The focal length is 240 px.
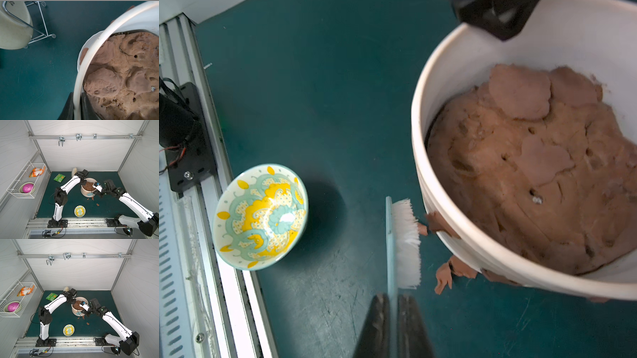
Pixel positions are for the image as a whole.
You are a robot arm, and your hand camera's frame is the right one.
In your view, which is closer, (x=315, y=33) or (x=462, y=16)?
(x=462, y=16)

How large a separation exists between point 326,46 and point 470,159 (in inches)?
14.89

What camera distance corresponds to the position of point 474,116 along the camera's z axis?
0.760ft

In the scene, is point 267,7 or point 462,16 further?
point 267,7

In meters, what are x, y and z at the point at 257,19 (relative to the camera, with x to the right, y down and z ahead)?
(-0.305, -0.321, 0.495)

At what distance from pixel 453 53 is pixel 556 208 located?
0.472 ft

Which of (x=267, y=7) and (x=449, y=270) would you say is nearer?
(x=449, y=270)

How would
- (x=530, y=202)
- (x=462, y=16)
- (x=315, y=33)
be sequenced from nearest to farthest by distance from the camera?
(x=462, y=16), (x=530, y=202), (x=315, y=33)

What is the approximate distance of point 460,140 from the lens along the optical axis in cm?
22.5

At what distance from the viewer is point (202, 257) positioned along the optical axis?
1.072 ft

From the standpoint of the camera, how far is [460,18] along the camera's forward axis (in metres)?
0.17

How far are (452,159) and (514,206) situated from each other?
6.2cm

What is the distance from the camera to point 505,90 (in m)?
0.23

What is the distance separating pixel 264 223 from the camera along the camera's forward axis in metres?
0.32

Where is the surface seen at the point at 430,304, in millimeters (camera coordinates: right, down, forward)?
(37, 138, 287)

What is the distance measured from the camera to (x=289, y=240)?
0.30 meters

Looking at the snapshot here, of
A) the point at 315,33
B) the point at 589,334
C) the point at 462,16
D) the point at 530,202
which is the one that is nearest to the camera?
the point at 462,16

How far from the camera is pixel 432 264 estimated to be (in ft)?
0.99

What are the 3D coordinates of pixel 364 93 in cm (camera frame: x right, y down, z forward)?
(-5.7, -13.6, 40.3)

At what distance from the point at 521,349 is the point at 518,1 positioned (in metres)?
0.30

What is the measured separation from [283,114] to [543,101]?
1.237 ft

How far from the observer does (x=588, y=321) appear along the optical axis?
0.27 m

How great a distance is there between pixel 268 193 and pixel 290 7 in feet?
1.33
